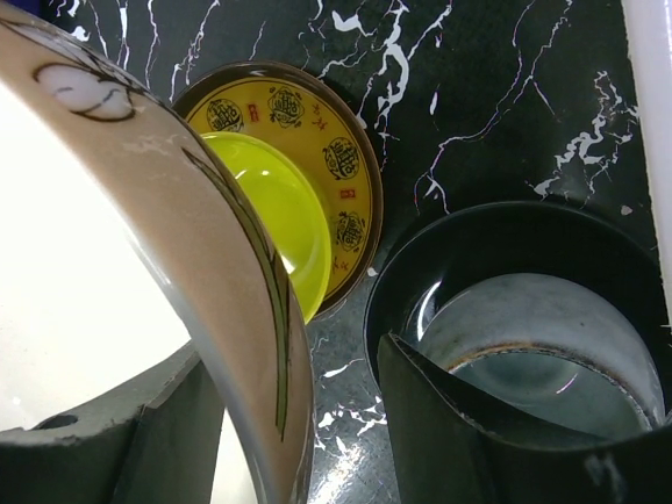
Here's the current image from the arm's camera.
- lateral gap from the jaws to the black saucer seen at [451, 250] (centimetres; use signs: + is left): -8
- the black saucer seen at [451, 250] approach-axis distance ahead of gripper (centimetres): 8
